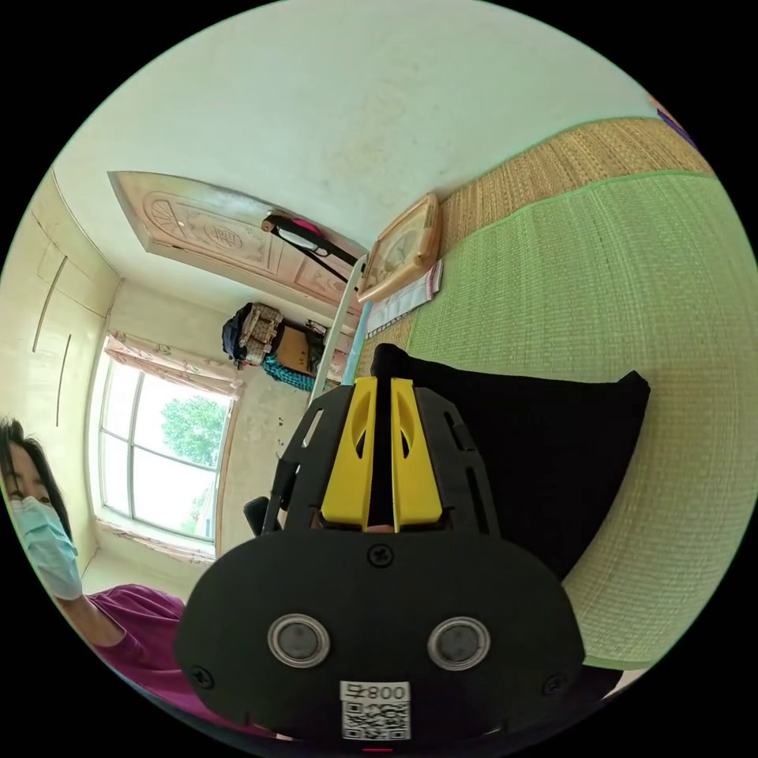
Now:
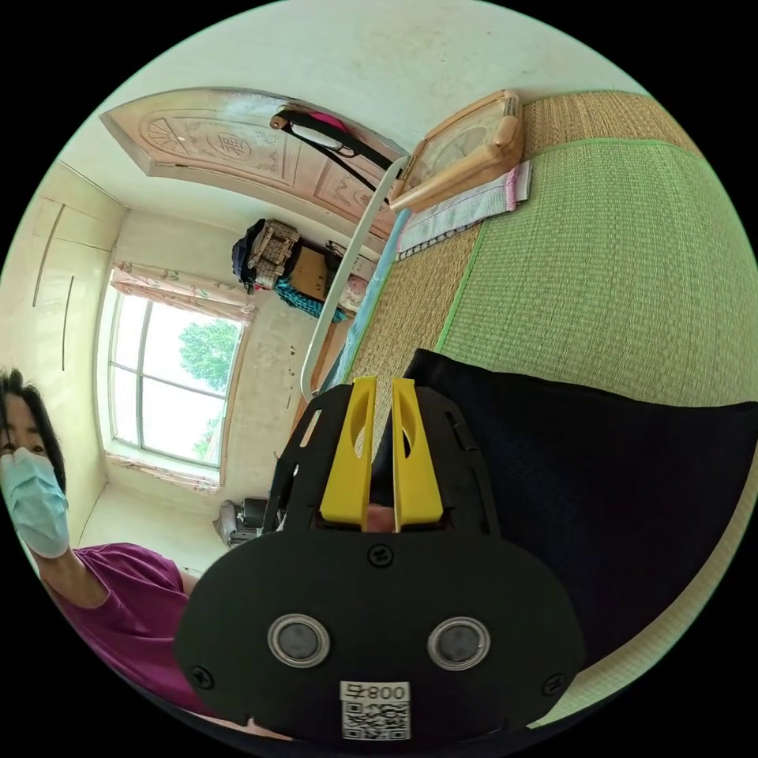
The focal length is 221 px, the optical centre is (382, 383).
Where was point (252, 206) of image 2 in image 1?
[239, 291]
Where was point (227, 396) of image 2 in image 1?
[218, 469]
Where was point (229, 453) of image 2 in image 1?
[223, 525]
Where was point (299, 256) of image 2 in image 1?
[283, 335]
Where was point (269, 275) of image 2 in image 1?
[258, 352]
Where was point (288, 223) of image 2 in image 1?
[272, 306]
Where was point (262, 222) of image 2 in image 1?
[250, 305]
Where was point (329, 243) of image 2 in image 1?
[308, 322]
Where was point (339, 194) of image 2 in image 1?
[316, 281]
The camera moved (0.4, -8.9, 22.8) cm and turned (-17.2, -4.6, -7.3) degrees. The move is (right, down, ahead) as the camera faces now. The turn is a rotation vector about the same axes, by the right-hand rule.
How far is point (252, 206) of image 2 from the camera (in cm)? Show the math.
Same point in image 1: (239, 291)
Lens distortion: too large to triangulate
Depth ~ 139.8 cm
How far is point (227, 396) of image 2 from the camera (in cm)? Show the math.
Same point in image 1: (218, 469)
Lens distortion: too large to triangulate
Depth ~ 281.4 cm
